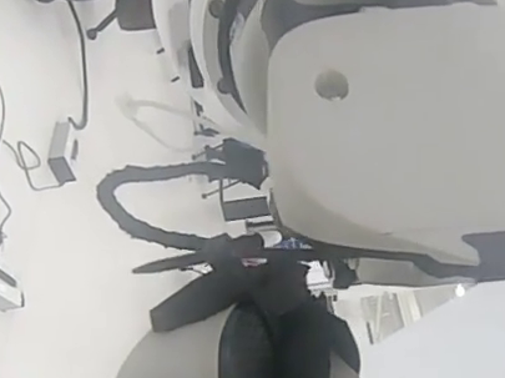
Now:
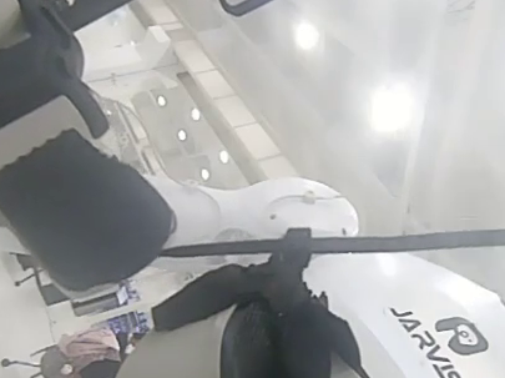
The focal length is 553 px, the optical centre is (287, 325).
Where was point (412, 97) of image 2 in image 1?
out of view
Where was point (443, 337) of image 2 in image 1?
out of view
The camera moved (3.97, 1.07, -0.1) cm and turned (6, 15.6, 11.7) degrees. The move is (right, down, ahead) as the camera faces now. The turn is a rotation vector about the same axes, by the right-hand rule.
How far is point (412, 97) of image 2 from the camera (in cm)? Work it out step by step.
In image 1: out of view, so can't triangulate
Depth ≈ 493.9 cm
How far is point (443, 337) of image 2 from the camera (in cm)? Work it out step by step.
In image 1: out of view, so can't triangulate
Depth ≈ 35.5 cm
